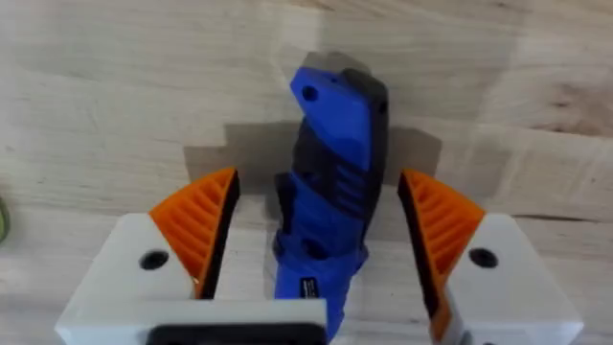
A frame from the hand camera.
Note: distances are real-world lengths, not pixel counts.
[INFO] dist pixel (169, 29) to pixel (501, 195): 20.4 cm.
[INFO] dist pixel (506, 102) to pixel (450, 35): 4.8 cm.
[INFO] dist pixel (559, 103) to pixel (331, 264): 14.5 cm.
